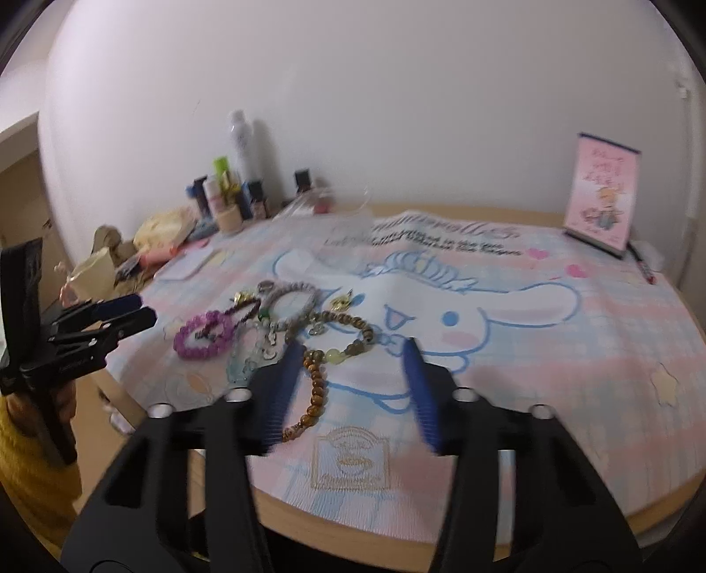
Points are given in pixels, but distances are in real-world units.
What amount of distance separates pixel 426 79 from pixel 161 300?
54.2 cm

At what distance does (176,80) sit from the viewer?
1.498 feet

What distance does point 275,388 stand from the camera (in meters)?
0.080

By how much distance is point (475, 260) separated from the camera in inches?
11.37

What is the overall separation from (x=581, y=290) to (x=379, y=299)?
0.717 ft

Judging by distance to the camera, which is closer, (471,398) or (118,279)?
(471,398)

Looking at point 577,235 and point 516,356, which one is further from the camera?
point 577,235

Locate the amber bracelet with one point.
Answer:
[316,392]

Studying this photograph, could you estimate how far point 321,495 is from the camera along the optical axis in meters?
0.115

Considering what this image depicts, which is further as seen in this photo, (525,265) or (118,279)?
(118,279)

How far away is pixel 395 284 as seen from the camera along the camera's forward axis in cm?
26.2

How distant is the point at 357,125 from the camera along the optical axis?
44.2 centimetres

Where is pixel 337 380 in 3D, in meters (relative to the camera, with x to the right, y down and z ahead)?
(-0.010, 0.071, 0.182)

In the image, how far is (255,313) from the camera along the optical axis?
266 millimetres

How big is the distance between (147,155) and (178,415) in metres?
0.932

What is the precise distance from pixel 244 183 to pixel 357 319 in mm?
433

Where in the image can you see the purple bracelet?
[203, 335]

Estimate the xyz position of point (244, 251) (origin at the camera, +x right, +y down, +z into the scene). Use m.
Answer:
(-0.165, -0.044, 0.395)

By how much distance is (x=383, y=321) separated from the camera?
0.225 meters
